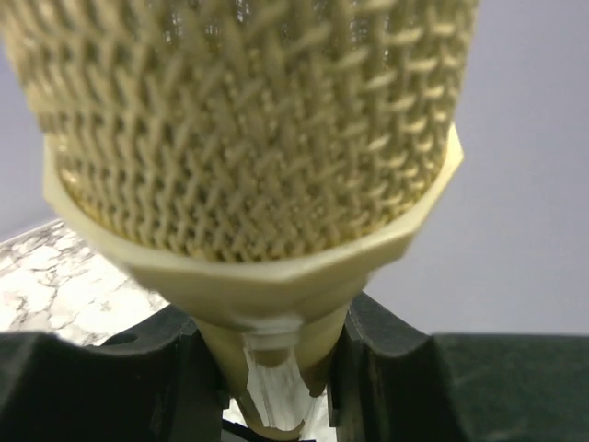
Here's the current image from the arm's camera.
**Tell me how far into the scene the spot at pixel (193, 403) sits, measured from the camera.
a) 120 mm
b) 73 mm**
b) 73 mm

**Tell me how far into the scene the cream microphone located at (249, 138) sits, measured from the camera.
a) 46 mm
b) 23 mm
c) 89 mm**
a) 46 mm

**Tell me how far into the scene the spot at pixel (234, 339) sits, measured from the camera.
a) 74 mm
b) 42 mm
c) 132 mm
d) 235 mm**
a) 74 mm

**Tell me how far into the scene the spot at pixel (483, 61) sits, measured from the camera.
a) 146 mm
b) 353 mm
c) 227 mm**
c) 227 mm

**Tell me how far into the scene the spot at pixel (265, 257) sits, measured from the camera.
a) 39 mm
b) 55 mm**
b) 55 mm

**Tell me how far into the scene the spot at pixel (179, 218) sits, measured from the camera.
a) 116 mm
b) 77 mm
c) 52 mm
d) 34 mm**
c) 52 mm

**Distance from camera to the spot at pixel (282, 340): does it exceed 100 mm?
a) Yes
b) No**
b) No

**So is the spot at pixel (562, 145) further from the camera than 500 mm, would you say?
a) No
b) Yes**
a) No

